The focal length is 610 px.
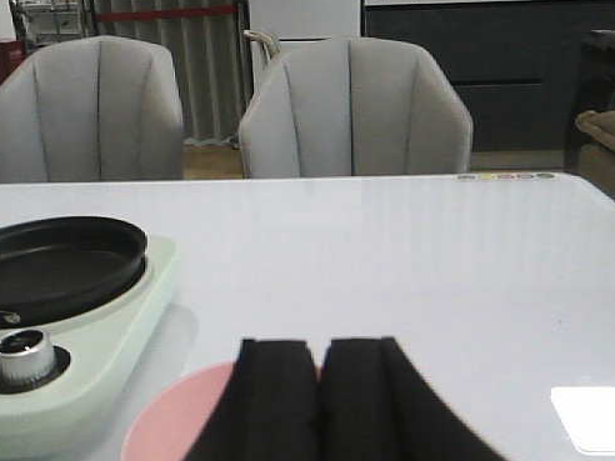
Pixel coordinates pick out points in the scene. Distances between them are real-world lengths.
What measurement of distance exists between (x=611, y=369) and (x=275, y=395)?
0.439m

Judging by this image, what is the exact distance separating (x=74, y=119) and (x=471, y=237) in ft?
3.694

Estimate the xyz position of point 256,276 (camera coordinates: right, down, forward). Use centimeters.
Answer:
(-5.1, 4.6, 61.9)

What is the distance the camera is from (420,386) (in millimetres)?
97

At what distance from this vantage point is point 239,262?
651mm

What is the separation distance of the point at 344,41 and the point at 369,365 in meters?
1.327

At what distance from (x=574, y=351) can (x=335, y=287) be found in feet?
0.700

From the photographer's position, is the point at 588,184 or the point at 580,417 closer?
the point at 580,417

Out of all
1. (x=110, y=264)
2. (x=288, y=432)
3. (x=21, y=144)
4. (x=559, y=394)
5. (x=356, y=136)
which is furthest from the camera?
(x=21, y=144)

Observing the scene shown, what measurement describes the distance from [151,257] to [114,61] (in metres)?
1.055

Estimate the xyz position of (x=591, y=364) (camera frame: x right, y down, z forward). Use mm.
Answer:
(214, 100, 469)

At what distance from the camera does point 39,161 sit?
1492 mm

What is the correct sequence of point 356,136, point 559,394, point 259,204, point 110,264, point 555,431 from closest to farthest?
1. point 555,431
2. point 559,394
3. point 110,264
4. point 259,204
5. point 356,136

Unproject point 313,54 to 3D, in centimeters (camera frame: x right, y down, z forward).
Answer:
(1.2, -38.3, 133.2)

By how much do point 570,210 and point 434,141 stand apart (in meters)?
0.526

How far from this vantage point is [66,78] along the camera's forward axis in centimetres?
146.0

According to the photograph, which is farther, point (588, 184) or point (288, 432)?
point (588, 184)

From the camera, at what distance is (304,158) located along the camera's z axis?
1.348 metres

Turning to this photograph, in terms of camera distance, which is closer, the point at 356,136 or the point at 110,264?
the point at 110,264

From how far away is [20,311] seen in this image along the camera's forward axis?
42.8cm

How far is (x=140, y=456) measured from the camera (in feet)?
1.080

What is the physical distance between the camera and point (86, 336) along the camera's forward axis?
1.369 ft

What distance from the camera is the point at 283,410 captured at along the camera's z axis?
0.093 meters
